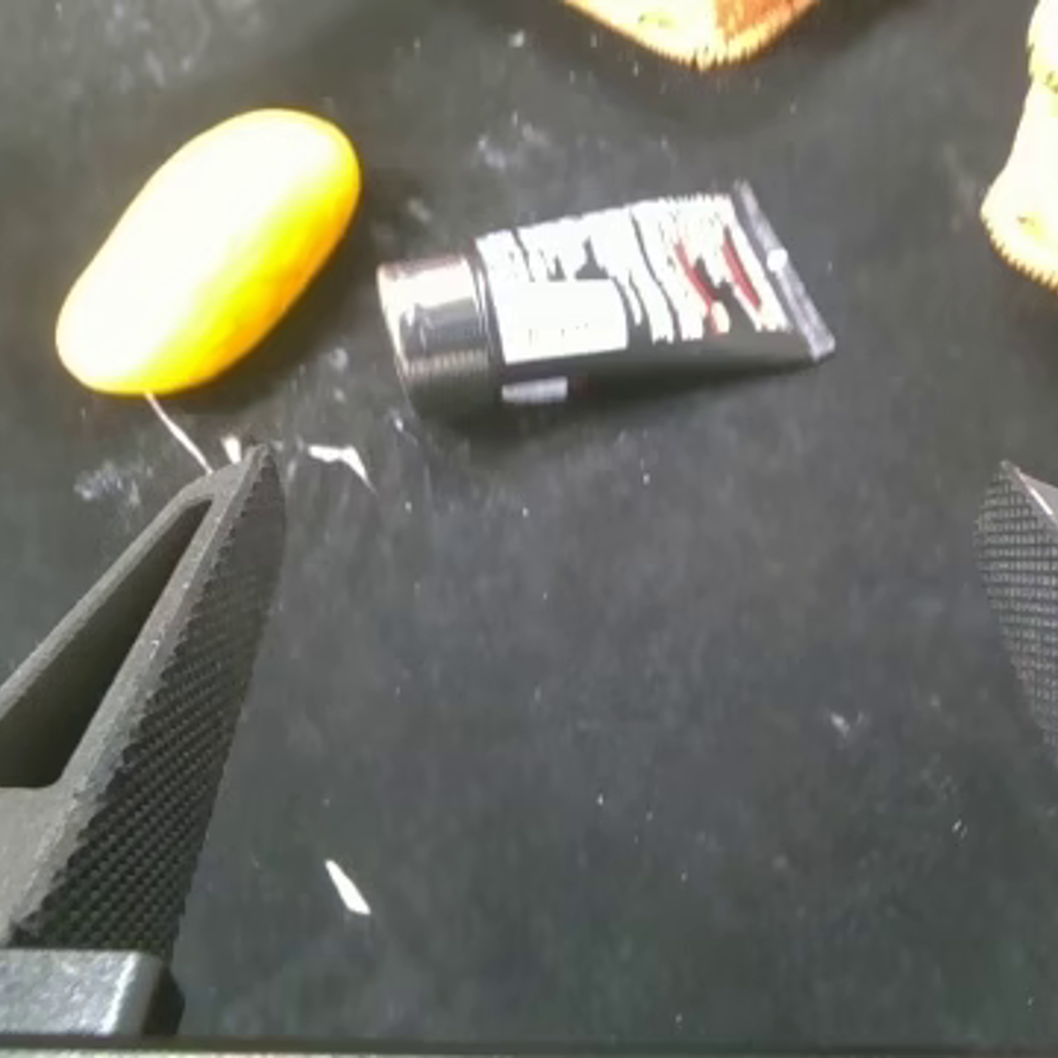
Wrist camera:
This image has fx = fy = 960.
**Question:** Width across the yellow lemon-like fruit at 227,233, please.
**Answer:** 2.4 inches.

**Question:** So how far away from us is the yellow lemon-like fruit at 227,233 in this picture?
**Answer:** 12.2 inches.

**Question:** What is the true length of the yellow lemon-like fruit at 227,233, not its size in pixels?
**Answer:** 4.6 inches.

